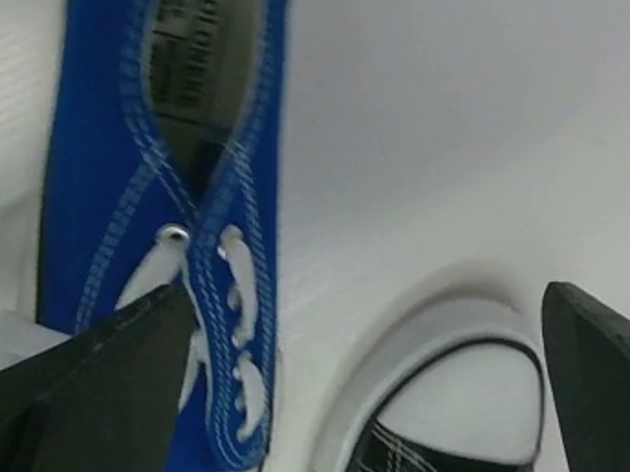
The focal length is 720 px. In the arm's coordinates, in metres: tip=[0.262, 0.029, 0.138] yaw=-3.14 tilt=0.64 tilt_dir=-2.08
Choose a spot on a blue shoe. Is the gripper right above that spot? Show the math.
Blue shoe: at (163, 149)
Where the gripper would land: (288, 209)
Gap right in the image ≈ -0.033 m
Gap up in the image ≈ 0.020 m
Image right, in the arm's axes = (cos(yaw), sin(yaw)) = (cos(-3.14), sin(-3.14)) = (-1.000, -0.002)
Image up, in the arm's axes = (-sin(yaw), cos(yaw)) = (0.002, -1.000)
Move = gap right * image right + gap up * image up = -0.033 * (-1.000, -0.002) + 0.020 * (0.002, -1.000) = (0.033, -0.020) m
Target = tip + move = (0.262, 0.029) + (0.033, -0.020) = (0.295, 0.009) m
Distance to move = sqrt(0.033^2 + (-0.020)^2) = 0.039 m
Lined up (within 0.02 m)? 0.039 >= 0.02, so no
